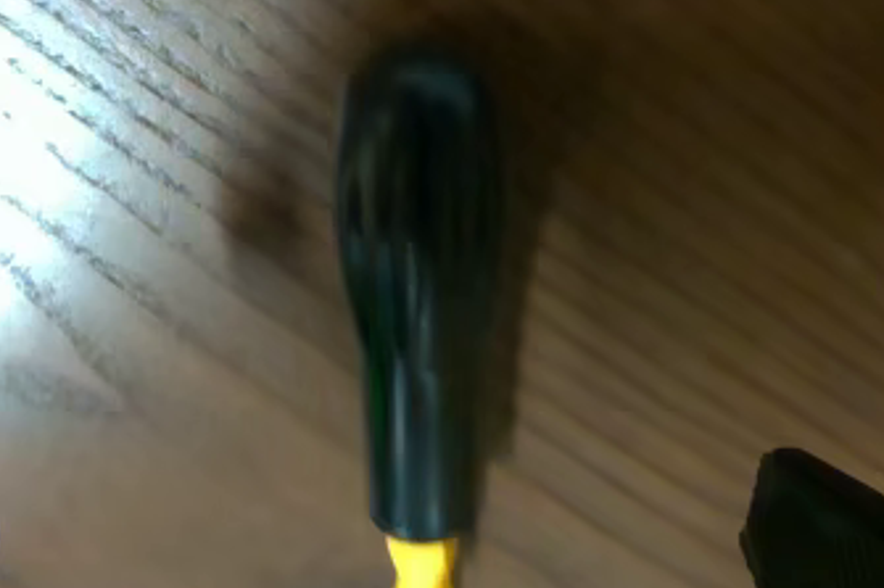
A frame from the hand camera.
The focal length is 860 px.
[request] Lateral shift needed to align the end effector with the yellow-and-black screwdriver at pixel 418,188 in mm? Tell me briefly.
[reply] 7 millimetres right, roughly.
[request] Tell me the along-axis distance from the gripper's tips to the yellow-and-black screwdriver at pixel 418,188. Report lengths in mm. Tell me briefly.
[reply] Approx. 29 millimetres.
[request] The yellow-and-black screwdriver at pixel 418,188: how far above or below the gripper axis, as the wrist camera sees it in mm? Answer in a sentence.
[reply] It's 28 millimetres up.
